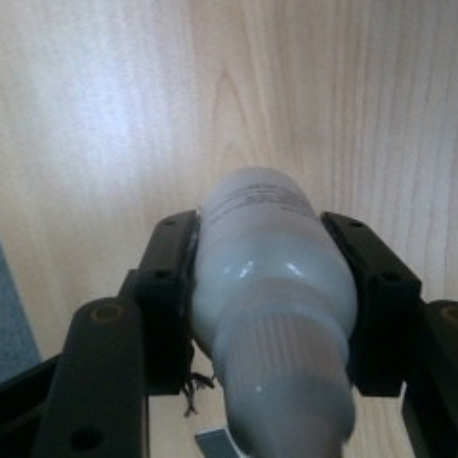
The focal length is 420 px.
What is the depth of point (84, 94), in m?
0.182
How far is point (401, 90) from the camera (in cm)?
17.6
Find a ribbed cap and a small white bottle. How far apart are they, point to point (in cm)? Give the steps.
Ribbed cap: pixel (277, 359), depth ≈ 6.0 cm
Small white bottle: pixel (275, 306), depth ≈ 6.8 cm
Gap across the image ≈ 0.6 cm
Depth gap = 6.8 − 6.0 = 0.8 cm
Total distance = √(gap across the image² + depth gap²) = √(0.6² + 0.8²) = 1.0 cm
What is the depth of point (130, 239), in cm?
20.9
